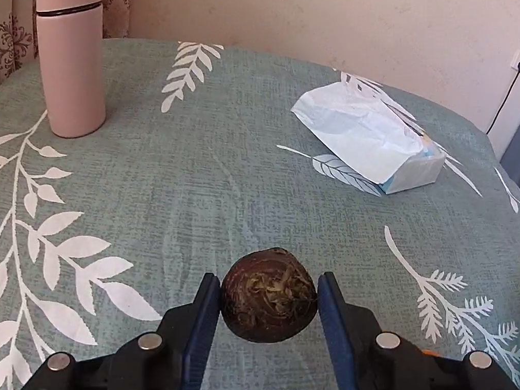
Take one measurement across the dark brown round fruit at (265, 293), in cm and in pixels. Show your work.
Real size ≈ 3.9 cm
Edges: (252, 252), (282, 341)
Size in pixels = √((282 - 252)² + (341 - 252)²) = 94 px
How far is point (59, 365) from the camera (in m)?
0.06
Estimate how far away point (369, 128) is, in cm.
28.4
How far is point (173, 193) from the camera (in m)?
0.24
